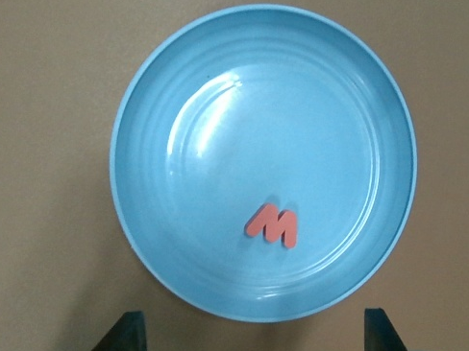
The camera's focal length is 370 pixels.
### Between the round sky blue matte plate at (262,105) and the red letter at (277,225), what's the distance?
8.1 cm.

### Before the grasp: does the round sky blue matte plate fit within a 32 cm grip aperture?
Yes.

